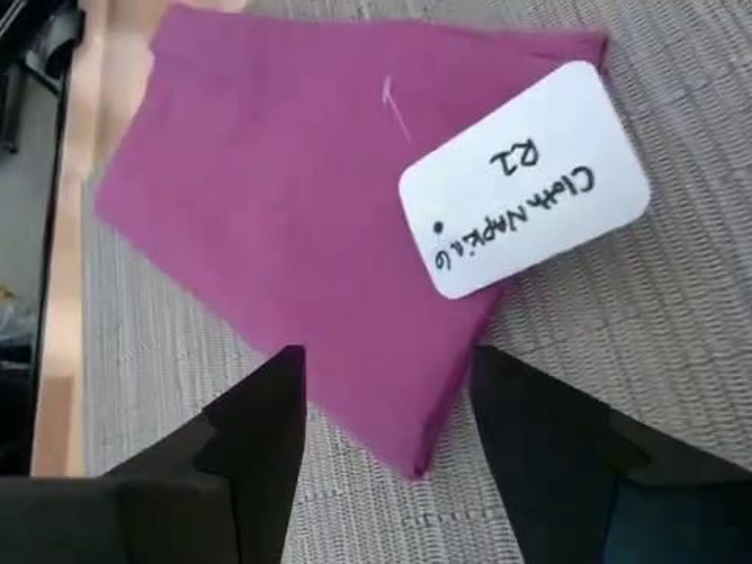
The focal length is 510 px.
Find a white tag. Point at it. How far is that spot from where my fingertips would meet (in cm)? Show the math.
Where the fingertips would meet: at (393, 370), depth ≈ 10.9 cm
White tag: at (530, 185), depth ≈ 10.7 cm
Ahead = object depth - fingertip depth = 10.7 - 10.9 = -0.2 cm
Right of the fingertips ≈ 2.9 cm
Down from the fingertips ≈ -3.9 cm
Straight-line distance = √(ahead² + right² + down²) = √((-0.2)² + 2.9² + (-3.9)²) = 4.9 cm
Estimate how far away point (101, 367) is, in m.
0.260
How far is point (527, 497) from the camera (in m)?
0.081
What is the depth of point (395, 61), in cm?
15.8
